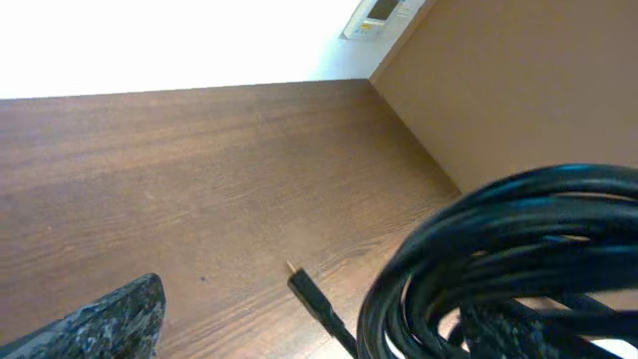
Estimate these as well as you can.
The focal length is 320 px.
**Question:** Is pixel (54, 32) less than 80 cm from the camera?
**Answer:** Yes.

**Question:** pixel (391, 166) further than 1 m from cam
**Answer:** No.

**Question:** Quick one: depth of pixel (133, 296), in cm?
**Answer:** 8 cm.

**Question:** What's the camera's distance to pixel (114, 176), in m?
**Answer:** 0.44 m.

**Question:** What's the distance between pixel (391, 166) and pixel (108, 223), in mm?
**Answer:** 581 mm.

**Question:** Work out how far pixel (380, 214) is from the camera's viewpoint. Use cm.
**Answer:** 66 cm.

